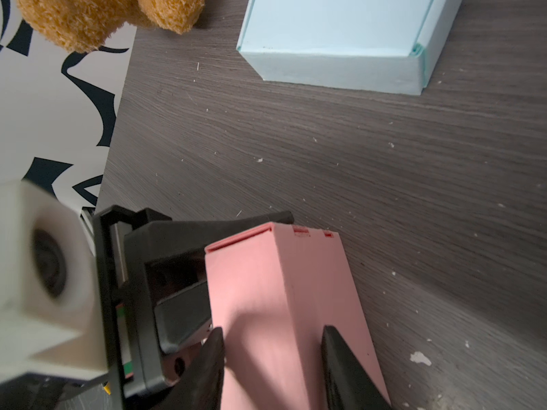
If the photo were mistakenly rotated 180 degrees and then flipped left-to-right, which side of centre would the light blue box at pixel column 356, row 44 be on, left or right?
Answer:
Right
To drag the light blue box at pixel column 356, row 44 toward the middle of the image, which side of it do you hold, right or left?
Answer:
Left
